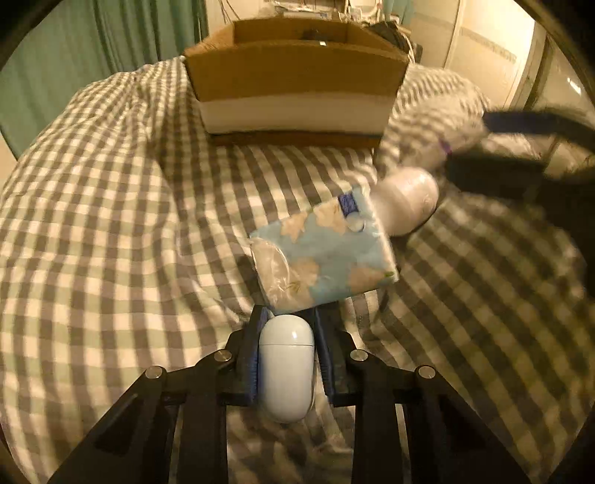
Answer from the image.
> Which one's further back, the blue floral tissue pack seen at (x=325, y=256) or the white bottle seen at (x=405, y=203)? Return JSON.
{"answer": "white bottle"}
> Which one's further back, the pale blue oval case seen at (x=286, y=366) or the cardboard box seen at (x=297, y=77)? Return JSON.
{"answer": "cardboard box"}
> Which one's further back, the spot at (x=334, y=379) or the spot at (x=398, y=218)? Return JSON.
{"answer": "spot at (x=398, y=218)"}
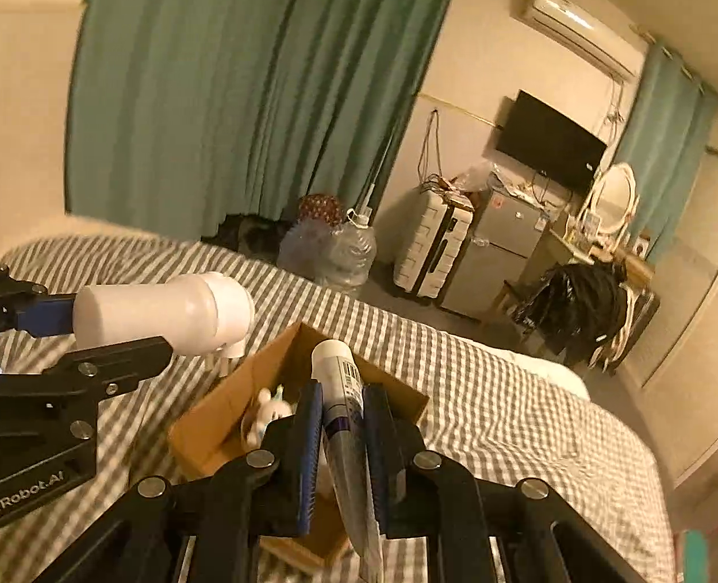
> Which one's further back, the spot at (x=176, y=208) or the spot at (x=245, y=379)? Return JSON.
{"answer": "spot at (x=176, y=208)"}
> Which one's further back, the cardboard box seen at (x=222, y=420) or the tube seen at (x=345, y=431)? Return JSON.
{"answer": "cardboard box"}
